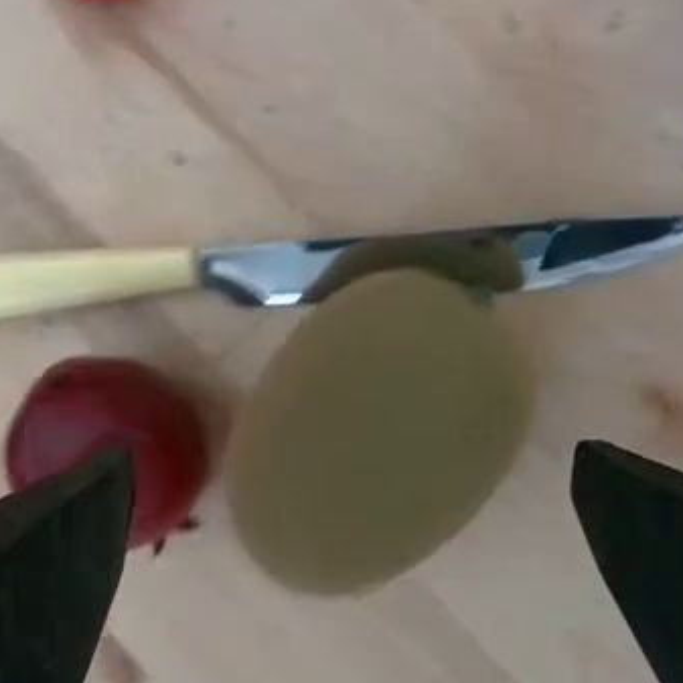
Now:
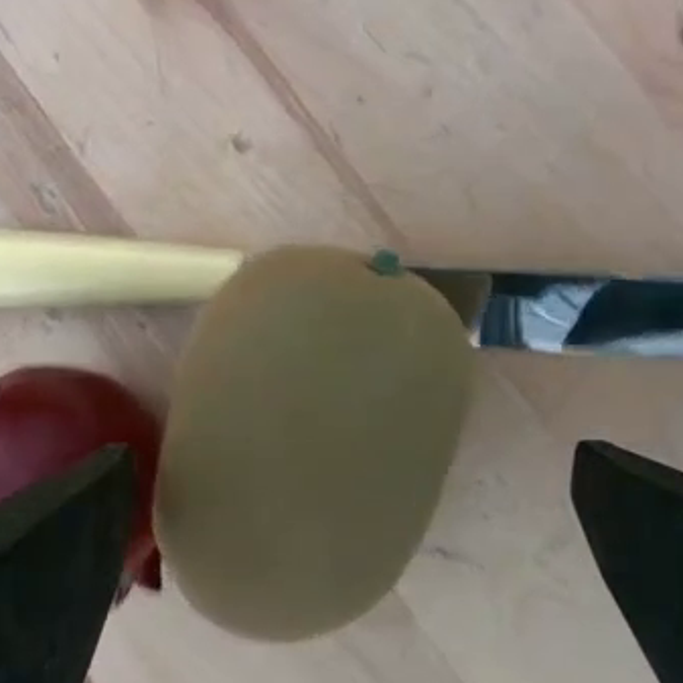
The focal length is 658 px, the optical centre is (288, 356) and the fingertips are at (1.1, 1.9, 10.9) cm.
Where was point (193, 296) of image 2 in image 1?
[162, 289]
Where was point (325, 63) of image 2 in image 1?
[236, 85]
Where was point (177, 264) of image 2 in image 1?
[143, 263]
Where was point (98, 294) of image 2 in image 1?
[84, 298]
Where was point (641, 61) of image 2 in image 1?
[483, 50]
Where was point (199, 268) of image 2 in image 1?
[161, 264]
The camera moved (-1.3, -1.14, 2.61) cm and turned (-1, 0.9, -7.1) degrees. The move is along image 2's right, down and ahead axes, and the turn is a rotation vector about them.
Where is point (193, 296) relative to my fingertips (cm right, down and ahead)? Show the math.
Same point in image 1: (162, 289)
Lens distortion: small
Without the rotation = (162, 289) rotated by (1, -0.9, 7.1) degrees = (161, 261)
Parallax in y = 261 − 296 = -35 px
Pixels from centre = 261 − 356 = -95 px
Depth = (focal length × move down − pixels from centre × move ahead) / parallax = (658 × (-1.14) − (-95) × 2.61) / (-35) = (-750.12 − (-247.95)) / (-35) = -502.17 / (-35) = 14.3 cm
Right of the camera = (x − centre x) × depth / focal length = (193 − 288) × 14.3 / 658 = -2.1 cm
Down from the camera = (y − centre y) × depth / focal length = (296 − 356) × 14.3 / 658 = -1.3 cm
From the fingertips = (right, down, depth) − fingertips = (-2.1, -1.3, 14.3) − (1.1, 1.9, 10.9) = (-3.2, -3.2, 3.4) cm
Between the fingers? no
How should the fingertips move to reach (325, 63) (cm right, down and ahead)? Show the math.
Same point in image 1: (236, 85)
Lens distortion: small
Without the rotation = (236, 85) rotated by (1, -0.9, 7.1) degrees = (260, 66)
Parallax in x = 260 − 325 = -65 px
Pixels from centre = 260 − 288 = -28 px
Depth = (focal length × move right − pixels from centre × move ahead) / parallax = (658 × (-1.3) − (-28) × 2.61) / (-65) = (-855.4 − (-73.08)) / (-65) = -782.32 / (-65) = 12.0 cm
Right of the camera = (x − centre x) × depth / focal length = (325 − 288) × 12.0 / 658 = 0.7 cm
Down from the camera = (y − centre y) × depth / focal length = (63 − 356) × 12.0 / 658 = -5.3 cm
From the fingertips = (right, down, depth) − fingertips = (0.7, -5.3, 12.0) − (1.1, 1.9, 10.9) = (-0.4, -7.2, 1.1) cm
Between the fingers? no
